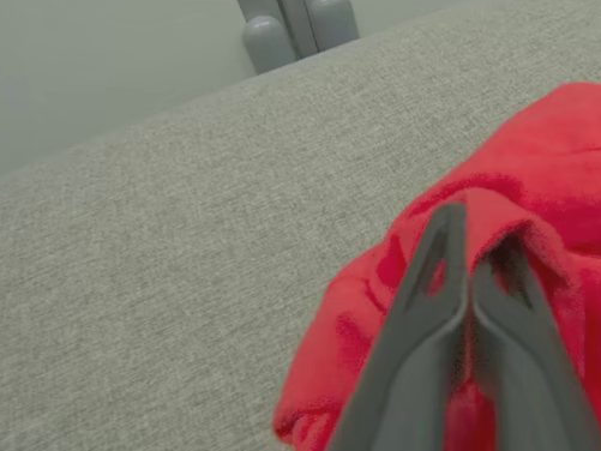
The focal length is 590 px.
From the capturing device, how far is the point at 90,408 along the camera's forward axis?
0.623ft

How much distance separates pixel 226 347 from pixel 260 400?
22 mm

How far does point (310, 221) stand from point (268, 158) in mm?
42

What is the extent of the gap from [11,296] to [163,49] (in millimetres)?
371

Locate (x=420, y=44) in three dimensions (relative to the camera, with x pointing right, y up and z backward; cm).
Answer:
(5.7, 8.7, -27.3)

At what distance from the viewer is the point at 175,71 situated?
57.1 cm

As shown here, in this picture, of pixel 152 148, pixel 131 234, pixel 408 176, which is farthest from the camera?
pixel 152 148

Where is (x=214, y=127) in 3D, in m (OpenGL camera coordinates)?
(-0.036, 0.043, -0.267)

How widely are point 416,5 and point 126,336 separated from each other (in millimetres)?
510

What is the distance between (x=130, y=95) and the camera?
573 millimetres

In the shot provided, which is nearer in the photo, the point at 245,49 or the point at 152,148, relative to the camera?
the point at 152,148

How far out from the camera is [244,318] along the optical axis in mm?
193

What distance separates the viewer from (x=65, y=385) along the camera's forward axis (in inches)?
7.78

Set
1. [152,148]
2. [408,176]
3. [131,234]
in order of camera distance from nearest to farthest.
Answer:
[408,176]
[131,234]
[152,148]

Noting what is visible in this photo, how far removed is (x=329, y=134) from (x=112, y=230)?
0.088 meters

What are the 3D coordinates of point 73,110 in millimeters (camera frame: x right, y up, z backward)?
(-193, 102, -568)

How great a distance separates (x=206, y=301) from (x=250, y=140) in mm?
79

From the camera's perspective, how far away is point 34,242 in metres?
0.247

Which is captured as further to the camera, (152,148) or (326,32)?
(326,32)

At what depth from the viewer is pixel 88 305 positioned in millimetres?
216

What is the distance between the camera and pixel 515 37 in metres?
0.254

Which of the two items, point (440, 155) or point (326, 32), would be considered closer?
point (440, 155)

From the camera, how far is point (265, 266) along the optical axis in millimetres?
204
